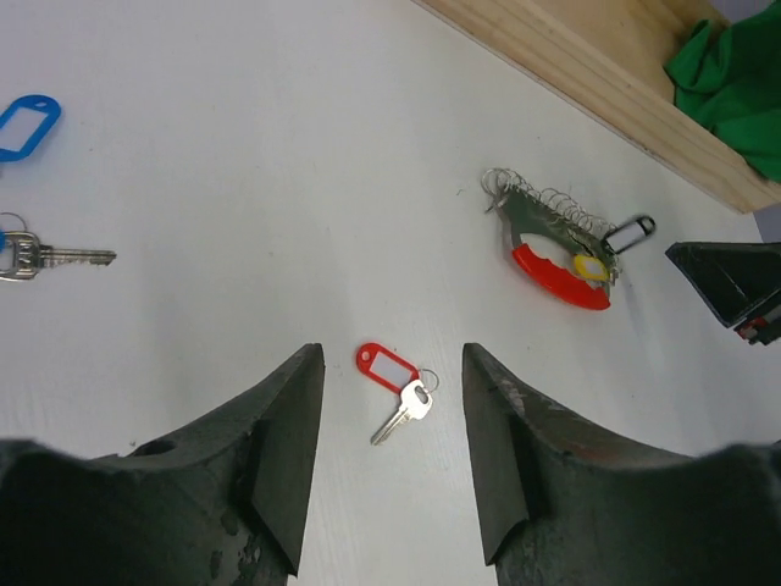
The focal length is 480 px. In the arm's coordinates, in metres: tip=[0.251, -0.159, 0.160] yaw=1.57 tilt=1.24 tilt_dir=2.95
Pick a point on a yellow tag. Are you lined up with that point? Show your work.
Yellow tag: pixel (590, 267)
Where the gripper would land if it went straight down: (268, 395)
Error right in the picture ≈ 0.270 m
Error up in the picture ≈ 0.120 m
Picture right, in the arm's axes = (cos(yaw), sin(yaw)) = (cos(1.57), sin(1.57)) = (0.001, 1.000)
Picture up, in the arm's axes = (-sin(yaw), cos(yaw)) = (-1.000, 0.001)
Move = error right × picture right + error up × picture up = 0.270 × (0.001, 1.000) + 0.120 × (-1.000, 0.001) = (-0.120, 0.270) m
Goal = tip + move = (0.251, -0.159) + (-0.120, 0.270) = (0.131, 0.111) m
Length of the move = √((-0.120)² + 0.270²) = 0.295 m
Lined up (within 0.02 m)? 0.295 ≥ 0.02, so no
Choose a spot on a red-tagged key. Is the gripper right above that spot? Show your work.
Red-tagged key: pixel (378, 363)
Where the gripper would land if it went straight down: (268, 395)
Error right in the picture ≈ 0.069 m
Error up in the picture ≈ 0.023 m
Picture right, in the arm's axes = (cos(yaw), sin(yaw)) = (cos(1.57), sin(1.57)) = (0.001, 1.000)
Picture up, in the arm's axes = (-sin(yaw), cos(yaw)) = (-1.000, 0.001)
Move = error right × picture right + error up × picture up = 0.069 × (0.001, 1.000) + 0.023 × (-1.000, 0.001) = (-0.023, 0.069) m
Goal = tip + move = (0.251, -0.159) + (-0.023, 0.069) = (0.228, -0.090) m
Length of the move = √((-0.023)² + 0.069²) = 0.073 m
Lined up (within 0.02 m)? 0.073 ≥ 0.02, so no
